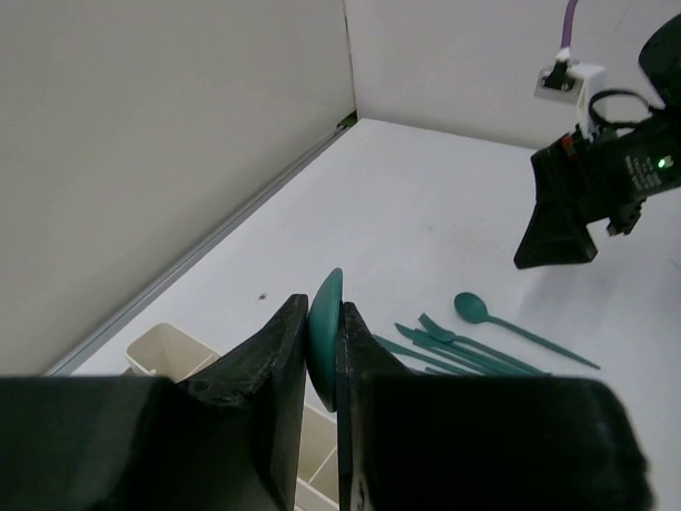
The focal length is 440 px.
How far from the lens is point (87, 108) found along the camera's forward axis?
1.716ft

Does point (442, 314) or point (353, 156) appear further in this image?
point (353, 156)

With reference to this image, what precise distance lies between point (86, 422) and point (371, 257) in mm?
628

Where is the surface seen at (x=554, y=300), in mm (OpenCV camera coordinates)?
(276, 57, 559)

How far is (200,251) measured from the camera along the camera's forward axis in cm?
72.1

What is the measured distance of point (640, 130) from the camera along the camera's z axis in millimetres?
330

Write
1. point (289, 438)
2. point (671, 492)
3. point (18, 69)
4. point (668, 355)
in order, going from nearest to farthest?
point (289, 438) → point (671, 492) → point (18, 69) → point (668, 355)

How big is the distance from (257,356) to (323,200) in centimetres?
69.2

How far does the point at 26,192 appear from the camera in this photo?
497 millimetres

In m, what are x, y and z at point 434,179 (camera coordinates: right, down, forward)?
(0.168, -0.135, 0.782)

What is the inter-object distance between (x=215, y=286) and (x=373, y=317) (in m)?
0.245

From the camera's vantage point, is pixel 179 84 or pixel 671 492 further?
pixel 179 84

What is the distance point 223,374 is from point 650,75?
0.341 metres

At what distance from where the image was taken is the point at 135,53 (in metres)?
0.549

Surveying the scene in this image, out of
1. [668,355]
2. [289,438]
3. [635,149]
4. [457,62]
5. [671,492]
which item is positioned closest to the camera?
[289,438]

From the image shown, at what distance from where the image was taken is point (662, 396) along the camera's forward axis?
45.1cm

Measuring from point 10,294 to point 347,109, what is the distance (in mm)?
726

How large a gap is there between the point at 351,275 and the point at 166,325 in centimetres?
31.3

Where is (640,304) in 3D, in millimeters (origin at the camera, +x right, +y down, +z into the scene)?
(373, 61, 538)

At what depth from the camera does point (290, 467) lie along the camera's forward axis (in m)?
0.109

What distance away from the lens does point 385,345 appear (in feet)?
1.772

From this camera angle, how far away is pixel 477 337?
531mm

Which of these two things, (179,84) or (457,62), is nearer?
(179,84)
